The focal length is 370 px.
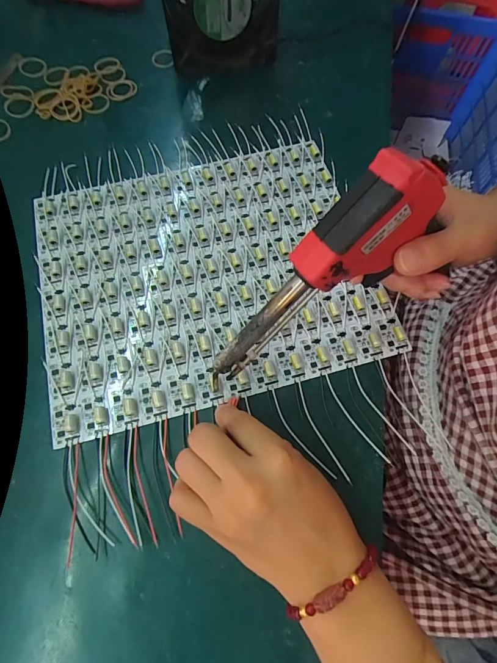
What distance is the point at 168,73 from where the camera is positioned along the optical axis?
428 millimetres

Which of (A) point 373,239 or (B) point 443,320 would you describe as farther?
(B) point 443,320

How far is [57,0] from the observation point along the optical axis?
467mm

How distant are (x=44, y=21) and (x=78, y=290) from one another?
0.41 m

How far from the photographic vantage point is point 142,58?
0.43 m

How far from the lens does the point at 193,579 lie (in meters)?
0.24

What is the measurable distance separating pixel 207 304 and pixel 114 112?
26.3 centimetres

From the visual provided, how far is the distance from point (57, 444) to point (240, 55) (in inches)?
17.52

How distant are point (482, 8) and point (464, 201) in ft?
4.42

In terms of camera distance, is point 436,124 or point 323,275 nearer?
point 323,275

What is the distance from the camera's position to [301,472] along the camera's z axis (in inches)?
8.08

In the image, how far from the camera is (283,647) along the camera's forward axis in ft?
0.75

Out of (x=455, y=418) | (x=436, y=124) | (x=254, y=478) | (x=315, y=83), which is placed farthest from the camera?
(x=436, y=124)

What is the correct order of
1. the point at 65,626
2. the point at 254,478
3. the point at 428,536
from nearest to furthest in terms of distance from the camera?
the point at 254,478, the point at 65,626, the point at 428,536

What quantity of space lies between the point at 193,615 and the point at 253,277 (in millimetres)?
251

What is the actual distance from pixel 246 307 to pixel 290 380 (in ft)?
0.24

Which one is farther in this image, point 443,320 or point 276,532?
point 443,320

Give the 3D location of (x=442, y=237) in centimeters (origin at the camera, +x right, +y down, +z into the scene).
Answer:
(11.8, -5.8, 22.3)

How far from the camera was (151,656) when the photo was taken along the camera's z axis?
22.8 cm

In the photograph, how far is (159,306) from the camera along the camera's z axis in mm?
315

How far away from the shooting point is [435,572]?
0.34 metres

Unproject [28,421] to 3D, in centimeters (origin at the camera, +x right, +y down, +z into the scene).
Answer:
(-17.0, 7.0, 28.2)

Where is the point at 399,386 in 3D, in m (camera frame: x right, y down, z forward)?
(0.151, 0.054, 0.364)
